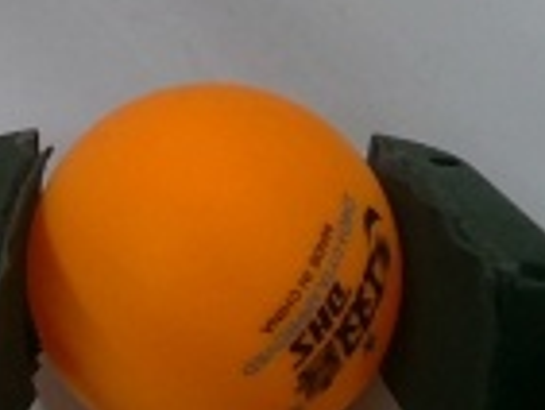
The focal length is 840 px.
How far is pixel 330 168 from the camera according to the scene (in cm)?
7.0

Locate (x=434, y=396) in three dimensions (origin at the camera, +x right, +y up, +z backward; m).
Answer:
(0.014, -0.017, -0.082)

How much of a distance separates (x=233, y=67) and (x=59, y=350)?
6.8cm

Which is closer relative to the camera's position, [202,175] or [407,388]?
[202,175]

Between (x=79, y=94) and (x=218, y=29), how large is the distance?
25 millimetres

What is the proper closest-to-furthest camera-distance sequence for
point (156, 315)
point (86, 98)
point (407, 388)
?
1. point (156, 315)
2. point (407, 388)
3. point (86, 98)

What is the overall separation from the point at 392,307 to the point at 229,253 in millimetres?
18

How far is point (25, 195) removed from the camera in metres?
0.080

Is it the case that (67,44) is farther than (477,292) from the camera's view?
Yes

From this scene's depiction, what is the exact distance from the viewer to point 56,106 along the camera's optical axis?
0.124 metres

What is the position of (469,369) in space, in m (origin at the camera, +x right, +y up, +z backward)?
(0.016, -0.013, -0.075)

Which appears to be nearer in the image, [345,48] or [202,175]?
[202,175]

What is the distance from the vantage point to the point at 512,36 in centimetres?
13.9

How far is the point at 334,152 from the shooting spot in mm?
72

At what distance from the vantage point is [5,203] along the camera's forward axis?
0.076 meters

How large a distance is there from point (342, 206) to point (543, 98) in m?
0.076

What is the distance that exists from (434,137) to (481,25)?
0.075 feet

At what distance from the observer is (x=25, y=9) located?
0.431 ft

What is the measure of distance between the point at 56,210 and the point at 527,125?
0.270 feet

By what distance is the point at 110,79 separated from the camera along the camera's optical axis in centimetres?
12.7

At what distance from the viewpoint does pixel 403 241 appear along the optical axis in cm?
8.6

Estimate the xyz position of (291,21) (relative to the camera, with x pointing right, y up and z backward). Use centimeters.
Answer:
(0.3, 3.0, -13.6)

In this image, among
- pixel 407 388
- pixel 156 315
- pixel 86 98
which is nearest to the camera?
pixel 156 315
